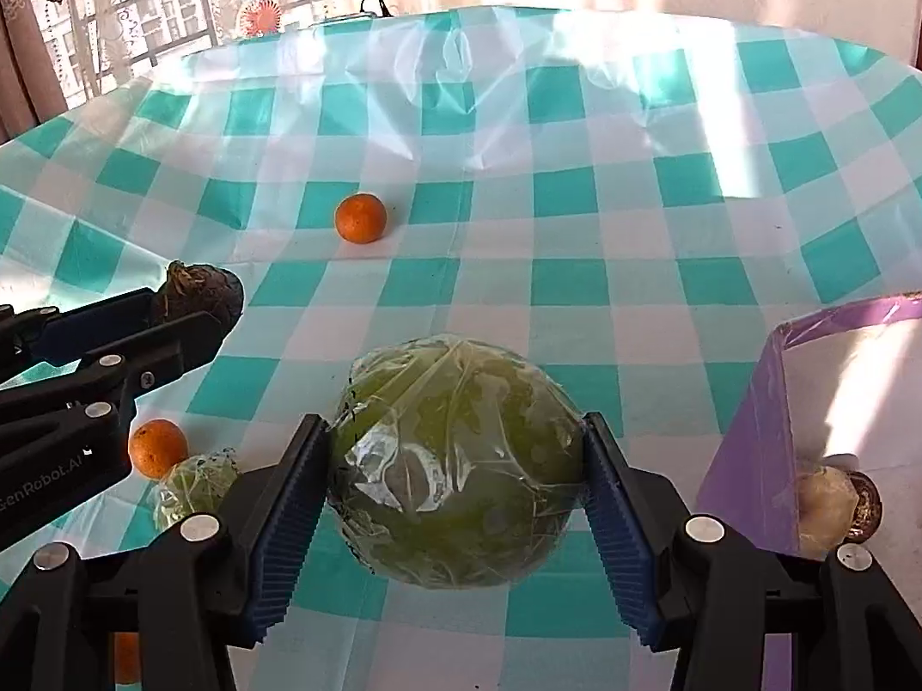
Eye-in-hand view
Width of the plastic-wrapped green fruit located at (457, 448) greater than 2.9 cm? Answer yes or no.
yes
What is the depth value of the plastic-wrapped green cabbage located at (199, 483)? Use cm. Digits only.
23.5
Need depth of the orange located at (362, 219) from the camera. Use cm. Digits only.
43.9
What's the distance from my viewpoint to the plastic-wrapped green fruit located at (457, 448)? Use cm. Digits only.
9.3
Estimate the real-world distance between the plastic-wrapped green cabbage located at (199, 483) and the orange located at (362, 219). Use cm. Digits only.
26.4
